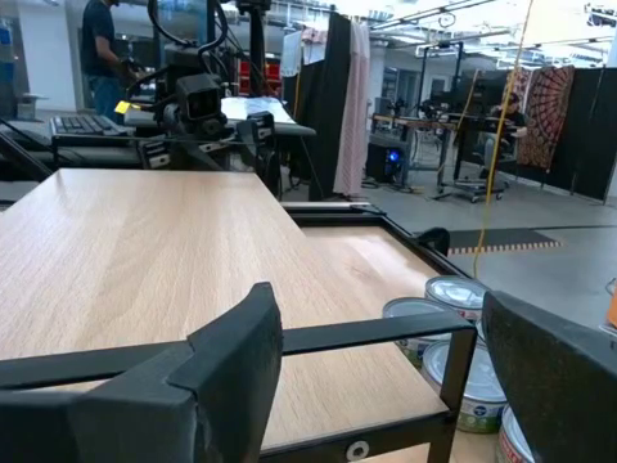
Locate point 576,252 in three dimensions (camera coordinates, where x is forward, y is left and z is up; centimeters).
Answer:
(336.0, -229.6, -18.1)

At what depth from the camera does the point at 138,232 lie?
277 millimetres

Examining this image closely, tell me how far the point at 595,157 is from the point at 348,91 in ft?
11.55

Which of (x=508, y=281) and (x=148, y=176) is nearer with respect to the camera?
(x=148, y=176)

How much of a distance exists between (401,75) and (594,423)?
18.992ft

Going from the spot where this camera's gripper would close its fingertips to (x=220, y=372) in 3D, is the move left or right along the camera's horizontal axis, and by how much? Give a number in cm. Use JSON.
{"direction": "left", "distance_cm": 3.5}

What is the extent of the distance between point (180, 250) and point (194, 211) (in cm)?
8.1

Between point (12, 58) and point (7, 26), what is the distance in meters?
0.33

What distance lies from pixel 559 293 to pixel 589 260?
0.93 m

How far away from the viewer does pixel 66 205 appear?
0.32 metres

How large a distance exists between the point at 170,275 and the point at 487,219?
4.34 metres

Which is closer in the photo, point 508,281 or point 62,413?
point 62,413

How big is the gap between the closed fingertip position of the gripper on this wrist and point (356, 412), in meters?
0.06

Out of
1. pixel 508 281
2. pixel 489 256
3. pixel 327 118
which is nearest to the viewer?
pixel 508 281

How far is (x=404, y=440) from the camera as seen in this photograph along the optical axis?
5.68 inches

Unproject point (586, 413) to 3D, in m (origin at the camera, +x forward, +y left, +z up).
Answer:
(0.064, -0.046, -0.030)

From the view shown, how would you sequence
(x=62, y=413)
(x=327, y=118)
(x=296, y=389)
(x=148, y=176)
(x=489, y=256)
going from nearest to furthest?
(x=62, y=413), (x=296, y=389), (x=148, y=176), (x=489, y=256), (x=327, y=118)

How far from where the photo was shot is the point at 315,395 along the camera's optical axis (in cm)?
15.3

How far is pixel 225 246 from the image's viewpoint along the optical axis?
0.860 feet

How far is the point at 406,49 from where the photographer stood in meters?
5.38

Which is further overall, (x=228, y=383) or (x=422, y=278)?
(x=422, y=278)

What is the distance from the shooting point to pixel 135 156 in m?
1.05

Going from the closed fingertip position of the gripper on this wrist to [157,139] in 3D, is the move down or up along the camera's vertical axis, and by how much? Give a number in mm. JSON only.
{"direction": "up", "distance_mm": 134}

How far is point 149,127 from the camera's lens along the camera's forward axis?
100.3 centimetres

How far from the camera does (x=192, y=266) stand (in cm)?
23.1

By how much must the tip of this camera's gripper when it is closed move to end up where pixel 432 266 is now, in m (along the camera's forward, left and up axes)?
(0.529, -0.173, -0.036)

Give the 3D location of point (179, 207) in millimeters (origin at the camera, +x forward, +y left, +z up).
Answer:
(334, 99, 18)
